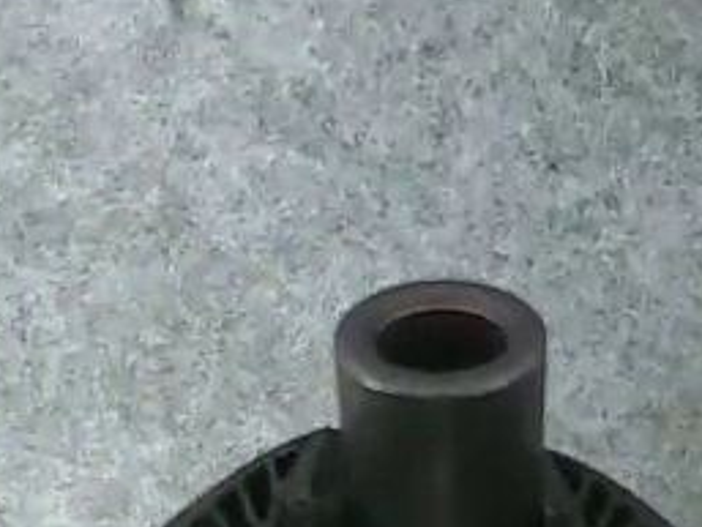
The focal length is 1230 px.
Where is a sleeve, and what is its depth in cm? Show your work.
Location: (438, 413)
Endpoints: (348, 485), (542, 481)
Size in the image = √((542 - 348)² + (485 - 481)²) = 194 px
Actual size ≈ 1.9 cm
Distance = focal length × actual size / size in the image = 1230 × 1.9 / 194 = 12.0 cm
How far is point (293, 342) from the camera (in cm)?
24.2
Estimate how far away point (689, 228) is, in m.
0.23
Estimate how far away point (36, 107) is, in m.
0.25
